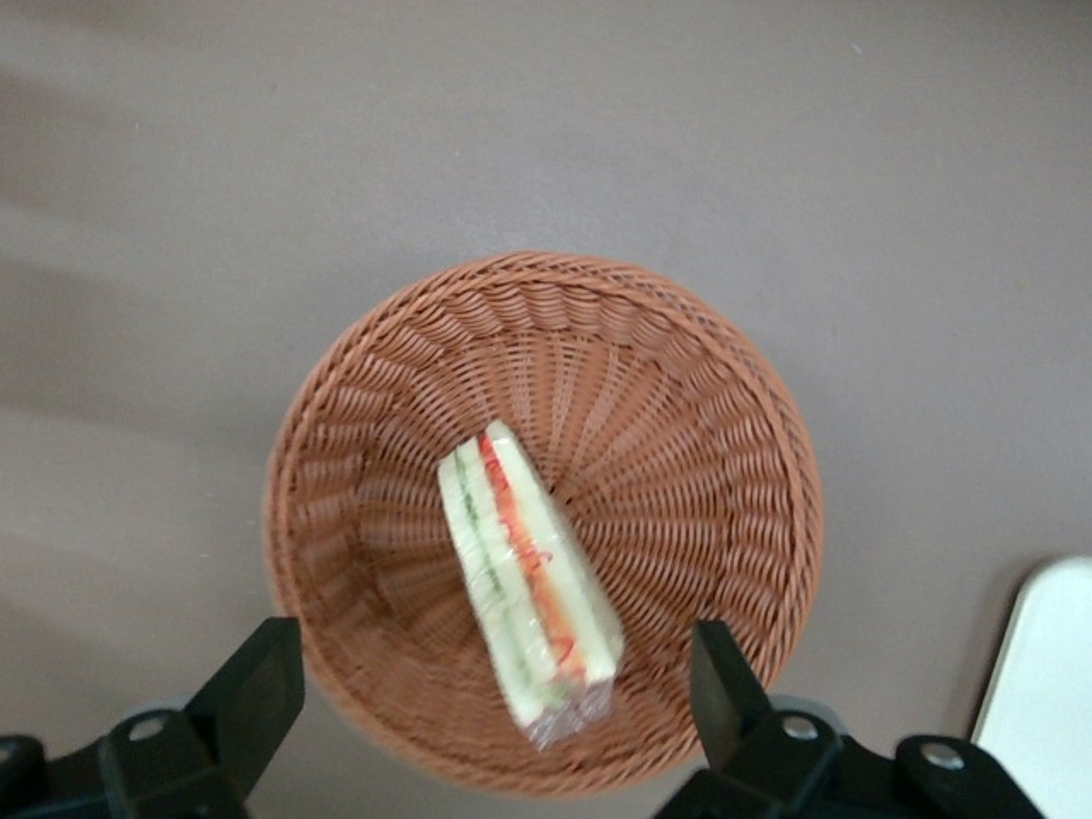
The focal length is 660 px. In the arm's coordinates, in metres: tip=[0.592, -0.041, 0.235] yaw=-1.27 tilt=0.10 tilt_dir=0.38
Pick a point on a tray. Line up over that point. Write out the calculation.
Tray: pixel (1051, 685)
Going straight down, the gripper lands at: (527, 501)
Gap right in the picture ≈ 0.320 m
Gap up in the picture ≈ -0.131 m
Picture right, in the arm's axes = (cos(yaw), sin(yaw)) = (cos(-1.27), sin(-1.27)) = (0.296, -0.955)
Picture up, in the arm's axes = (-sin(yaw), cos(yaw)) = (0.955, 0.296)
Move = gap right × picture right + gap up × picture up = 0.320 × (0.296, -0.955) + (-0.131) × (0.955, 0.296) = (-0.030, -0.344) m
New position = tip + move = (0.592, -0.041) + (-0.030, -0.344) = (0.562, -0.385) m
Distance to move = √((-0.030)² + (-0.344)²) = 0.345 m
Lined up before the move (within 0.02 m)? 0.345 ≥ 0.02, so no
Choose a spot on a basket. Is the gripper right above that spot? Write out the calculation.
Basket: pixel (717, 444)
Going straight down, the gripper lands at: (527, 501)
Gap right in the picture ≈ 0.108 m
Gap up in the picture ≈ 0.022 m
Picture right, in the arm's axes = (cos(yaw), sin(yaw)) = (cos(-1.27), sin(-1.27)) = (0.296, -0.955)
Picture up, in the arm's axes = (-sin(yaw), cos(yaw)) = (0.955, 0.296)
Move = gap right × picture right + gap up × picture up = 0.108 × (0.296, -0.955) + 0.022 × (0.955, 0.296) = (0.053, -0.097) m
New position = tip + move = (0.592, -0.041) + (0.053, -0.097) = (0.645, -0.138) m
Distance to move = √(0.053² + (-0.097)²) = 0.111 m
Lined up (within 0.02 m)? 0.111 ≥ 0.02, so no
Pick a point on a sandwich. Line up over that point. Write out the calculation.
Sandwich: pixel (524, 598)
Going straight down, the gripper lands at: (527, 501)
Gap right in the picture ≈ 0.000 m
Gap up in the picture ≈ -0.039 m
Picture right, in the arm's axes = (cos(yaw), sin(yaw)) = (cos(-1.27), sin(-1.27)) = (0.296, -0.955)
Picture up, in the arm's axes = (-sin(yaw), cos(yaw)) = (0.955, 0.296)
Move = gap right × picture right + gap up × picture up = 0.000 × (0.296, -0.955) + (-0.039) × (0.955, 0.296) = (-0.037, -0.012) m
New position = tip + move = (0.592, -0.041) + (-0.037, -0.012) = (0.555, -0.053) m
Distance to move = √((-0.037)² + (-0.012)²) = 0.039 m
Lined up before the move (within 0.02 m)? 0.039 ≥ 0.02, so no
